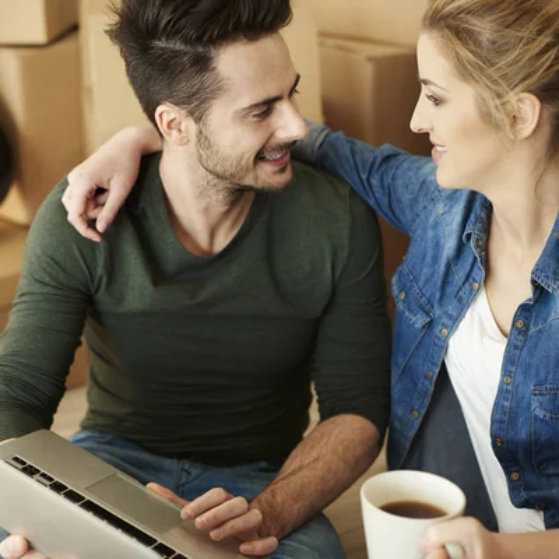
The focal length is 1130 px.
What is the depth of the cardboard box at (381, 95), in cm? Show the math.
Edge pixels: (373, 41), (373, 145)
Physical size ≈ 20.6 cm
Size in pixels = 145 - 41 = 104 px
Distance = focal length * physical size / size in pixels = 1130 * 20.6 / 104 = 223.8 cm
